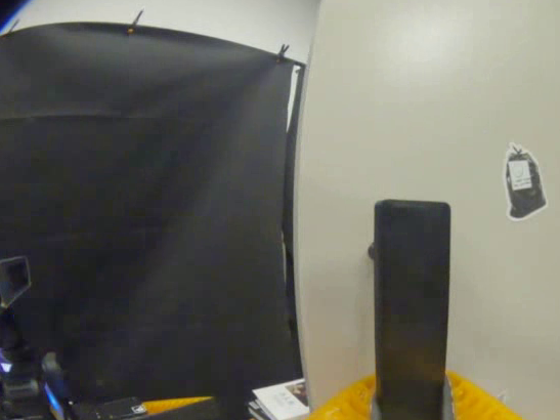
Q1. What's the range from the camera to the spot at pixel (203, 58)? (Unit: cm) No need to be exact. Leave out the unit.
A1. 115

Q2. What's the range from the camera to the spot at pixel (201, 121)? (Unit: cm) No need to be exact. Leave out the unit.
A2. 119

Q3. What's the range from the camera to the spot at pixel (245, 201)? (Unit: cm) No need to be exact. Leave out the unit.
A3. 117

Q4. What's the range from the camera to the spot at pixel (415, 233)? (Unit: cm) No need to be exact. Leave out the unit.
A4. 11

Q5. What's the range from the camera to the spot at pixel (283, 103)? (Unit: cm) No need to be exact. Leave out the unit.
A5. 131

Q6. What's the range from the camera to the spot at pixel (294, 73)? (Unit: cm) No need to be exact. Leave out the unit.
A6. 136

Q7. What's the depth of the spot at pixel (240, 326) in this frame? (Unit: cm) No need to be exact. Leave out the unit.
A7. 114

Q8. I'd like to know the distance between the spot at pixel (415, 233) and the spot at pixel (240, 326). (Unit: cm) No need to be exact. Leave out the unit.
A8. 114

